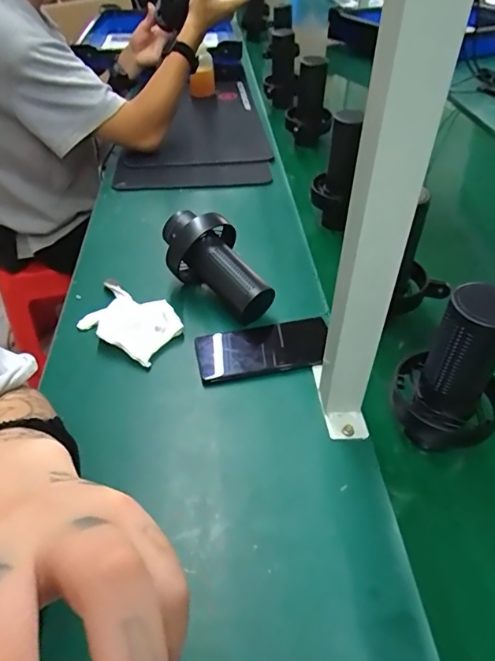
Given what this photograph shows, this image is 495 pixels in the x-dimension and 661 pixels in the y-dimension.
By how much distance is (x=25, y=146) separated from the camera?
90.9cm

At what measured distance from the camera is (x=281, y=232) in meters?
0.780

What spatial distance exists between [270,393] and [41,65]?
0.665 meters

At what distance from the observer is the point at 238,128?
39.54 inches

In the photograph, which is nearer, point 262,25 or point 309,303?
point 309,303

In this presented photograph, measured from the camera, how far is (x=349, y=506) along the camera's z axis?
0.421 meters

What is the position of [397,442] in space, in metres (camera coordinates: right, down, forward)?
(0.162, 0.121, 0.506)

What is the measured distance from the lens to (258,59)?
150.5 cm

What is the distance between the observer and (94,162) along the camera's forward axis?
97.4 centimetres

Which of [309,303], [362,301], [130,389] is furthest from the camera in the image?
[309,303]

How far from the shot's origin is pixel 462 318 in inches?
14.33

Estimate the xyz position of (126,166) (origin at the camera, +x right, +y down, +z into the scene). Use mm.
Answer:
(-230, -312, 892)

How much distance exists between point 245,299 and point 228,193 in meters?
0.364

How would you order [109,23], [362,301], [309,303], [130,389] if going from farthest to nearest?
1. [109,23]
2. [309,303]
3. [130,389]
4. [362,301]

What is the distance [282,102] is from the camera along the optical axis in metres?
1.086

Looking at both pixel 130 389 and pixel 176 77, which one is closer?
pixel 130 389

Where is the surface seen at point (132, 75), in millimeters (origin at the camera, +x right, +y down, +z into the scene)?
(-248, -552, 1017)

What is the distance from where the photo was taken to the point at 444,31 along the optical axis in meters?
0.276

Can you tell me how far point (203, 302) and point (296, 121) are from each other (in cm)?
50.7

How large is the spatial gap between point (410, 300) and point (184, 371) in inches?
11.34

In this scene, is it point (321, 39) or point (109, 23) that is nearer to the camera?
point (109, 23)

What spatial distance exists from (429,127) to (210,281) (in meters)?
0.332

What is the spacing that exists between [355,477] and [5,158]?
0.873 m
